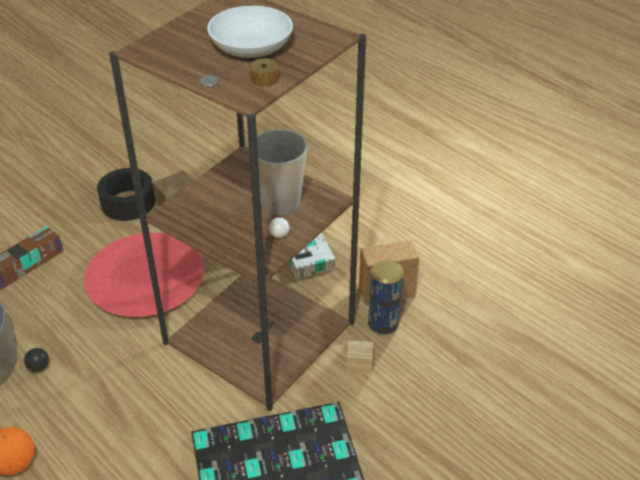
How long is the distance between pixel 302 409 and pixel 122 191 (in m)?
0.66

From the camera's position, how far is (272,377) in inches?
55.62

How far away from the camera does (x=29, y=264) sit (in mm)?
1586

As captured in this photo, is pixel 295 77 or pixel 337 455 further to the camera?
pixel 337 455

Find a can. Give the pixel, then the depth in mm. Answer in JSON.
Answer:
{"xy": [385, 297], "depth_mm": 1419}

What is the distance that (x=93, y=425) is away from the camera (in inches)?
53.16

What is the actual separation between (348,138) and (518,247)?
469mm

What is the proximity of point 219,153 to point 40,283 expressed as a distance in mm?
487

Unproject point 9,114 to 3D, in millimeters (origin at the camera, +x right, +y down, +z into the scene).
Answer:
(-704, -284, 1969)

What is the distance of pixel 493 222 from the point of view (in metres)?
1.70

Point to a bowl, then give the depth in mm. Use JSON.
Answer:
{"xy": [250, 30], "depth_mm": 1126}

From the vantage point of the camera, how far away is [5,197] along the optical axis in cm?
175.4

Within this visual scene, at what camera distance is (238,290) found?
1557 mm

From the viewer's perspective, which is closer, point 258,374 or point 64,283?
point 258,374

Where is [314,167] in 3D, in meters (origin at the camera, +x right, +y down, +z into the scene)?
(-0.012, -0.153, 1.828)

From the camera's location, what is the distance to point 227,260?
1.22 m

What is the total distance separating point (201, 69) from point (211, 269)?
600 mm

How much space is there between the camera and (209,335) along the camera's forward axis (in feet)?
4.85

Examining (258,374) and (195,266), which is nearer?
(258,374)
